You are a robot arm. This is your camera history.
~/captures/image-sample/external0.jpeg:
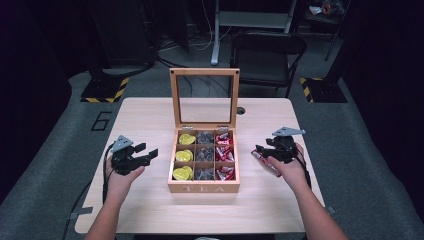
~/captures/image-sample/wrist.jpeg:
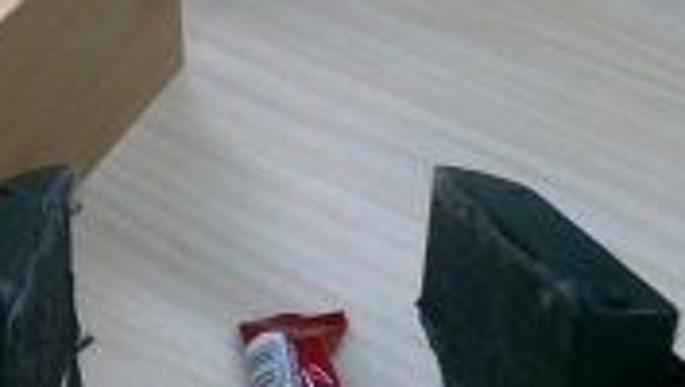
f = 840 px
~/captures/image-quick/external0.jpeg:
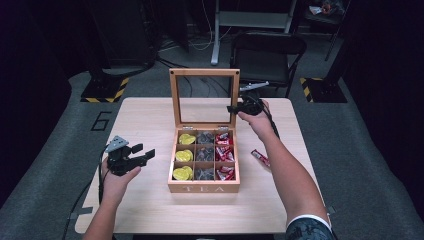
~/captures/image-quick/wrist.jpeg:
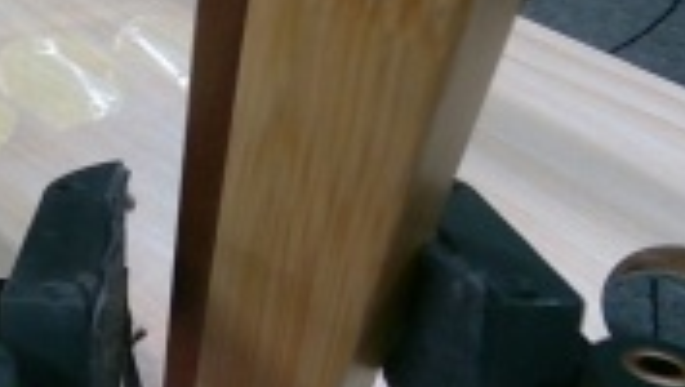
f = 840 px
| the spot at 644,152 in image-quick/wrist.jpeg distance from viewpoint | 31.2 cm. |
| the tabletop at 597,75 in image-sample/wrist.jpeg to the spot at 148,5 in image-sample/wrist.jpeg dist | 14.1 cm. |
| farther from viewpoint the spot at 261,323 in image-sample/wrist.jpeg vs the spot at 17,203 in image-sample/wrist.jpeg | The spot at 261,323 in image-sample/wrist.jpeg. |
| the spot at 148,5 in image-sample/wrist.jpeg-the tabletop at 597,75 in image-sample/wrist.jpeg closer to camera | The spot at 148,5 in image-sample/wrist.jpeg. |
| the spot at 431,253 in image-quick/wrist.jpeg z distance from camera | 8.2 cm. |
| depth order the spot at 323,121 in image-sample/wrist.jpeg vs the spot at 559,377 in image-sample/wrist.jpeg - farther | The spot at 323,121 in image-sample/wrist.jpeg. |
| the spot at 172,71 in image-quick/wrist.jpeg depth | 32.5 cm. |
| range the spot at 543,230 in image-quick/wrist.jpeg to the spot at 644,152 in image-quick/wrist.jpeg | 4.9 cm. |
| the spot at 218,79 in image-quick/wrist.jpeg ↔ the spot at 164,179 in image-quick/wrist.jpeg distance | 23.8 cm. |
